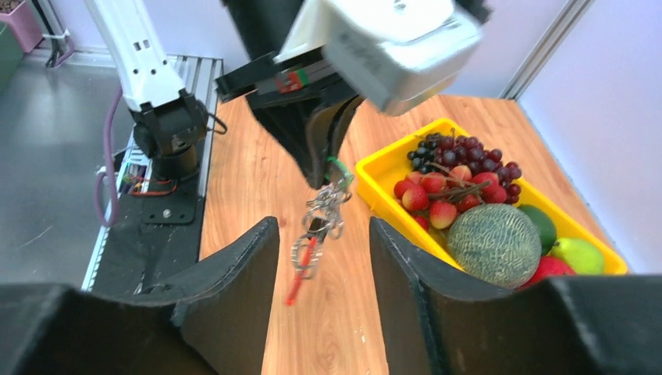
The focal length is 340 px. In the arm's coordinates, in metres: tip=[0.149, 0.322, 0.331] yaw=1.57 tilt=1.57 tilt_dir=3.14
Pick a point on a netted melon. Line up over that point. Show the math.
Netted melon: pixel (492, 234)
Where the gripper would land: (268, 369)
Offset right in the picture ≈ 0.259 m
Offset up in the picture ≈ 0.140 m
Picture right, in the arm's axes = (cos(yaw), sin(yaw)) = (cos(1.57), sin(1.57)) = (0.001, 1.000)
Picture up, in the arm's axes = (-sin(yaw), cos(yaw)) = (-1.000, 0.001)
Move = offset right · picture right + offset up · picture up = 0.259 · (0.001, 1.000) + 0.140 · (-1.000, 0.001) = (-0.140, 0.259) m
Target = tip + move = (0.149, 0.322) + (-0.140, 0.259) = (0.009, 0.581) m
Distance to move = √((-0.140)² + 0.259²) = 0.294 m
Lined up already (within 0.02 m)? 0.294 ≥ 0.02, so no
